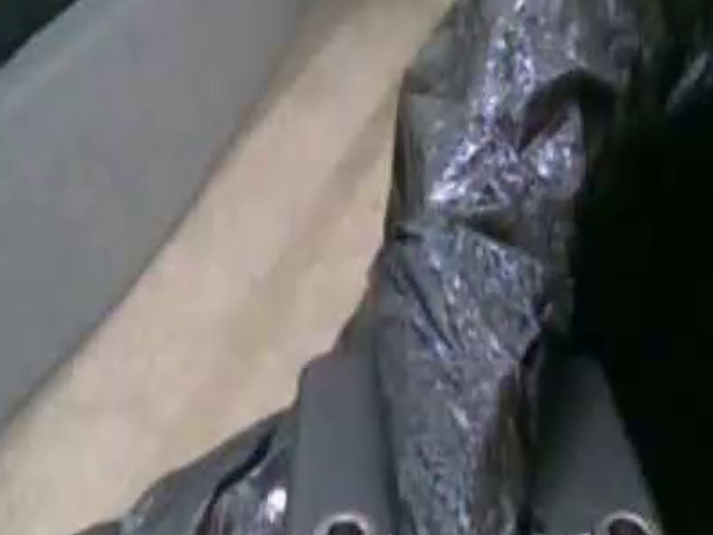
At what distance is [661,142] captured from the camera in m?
0.15

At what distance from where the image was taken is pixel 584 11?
11.3 cm

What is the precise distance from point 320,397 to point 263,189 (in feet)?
2.57

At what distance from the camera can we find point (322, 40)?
110.8cm

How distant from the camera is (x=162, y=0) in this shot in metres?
0.84

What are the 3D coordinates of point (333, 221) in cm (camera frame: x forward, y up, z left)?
(82.5, 3.1, 2.2)

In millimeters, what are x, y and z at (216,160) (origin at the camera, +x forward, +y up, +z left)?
(930, 83, 147)

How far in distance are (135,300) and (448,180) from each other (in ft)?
2.38

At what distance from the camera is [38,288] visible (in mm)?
718

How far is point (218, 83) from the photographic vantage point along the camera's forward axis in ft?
3.04

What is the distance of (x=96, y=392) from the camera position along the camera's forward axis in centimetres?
71.7

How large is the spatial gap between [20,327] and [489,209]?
0.67 m

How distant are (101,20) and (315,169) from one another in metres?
0.24

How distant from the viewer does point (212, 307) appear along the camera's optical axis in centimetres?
76.9

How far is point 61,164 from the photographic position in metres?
0.73

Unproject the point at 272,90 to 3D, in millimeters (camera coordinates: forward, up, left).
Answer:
(1036, 153, 98)

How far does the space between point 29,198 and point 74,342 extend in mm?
104

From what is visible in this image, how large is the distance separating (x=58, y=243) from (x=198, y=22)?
251 mm
